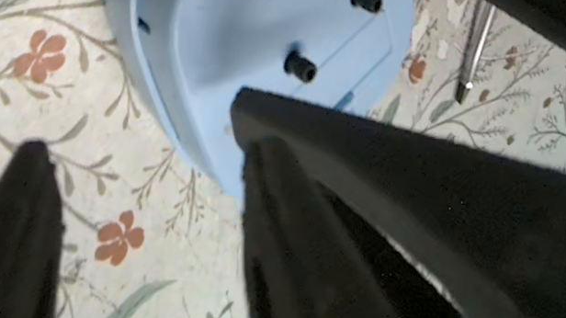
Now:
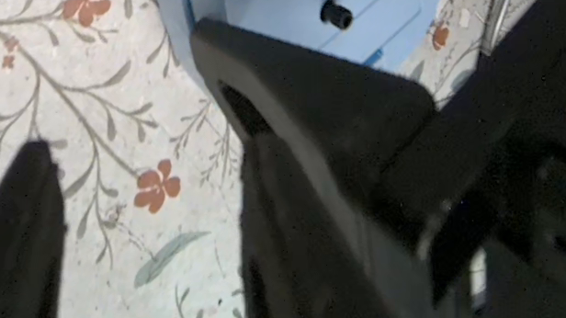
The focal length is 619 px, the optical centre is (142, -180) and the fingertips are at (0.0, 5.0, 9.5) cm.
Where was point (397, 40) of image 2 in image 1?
[369, 80]
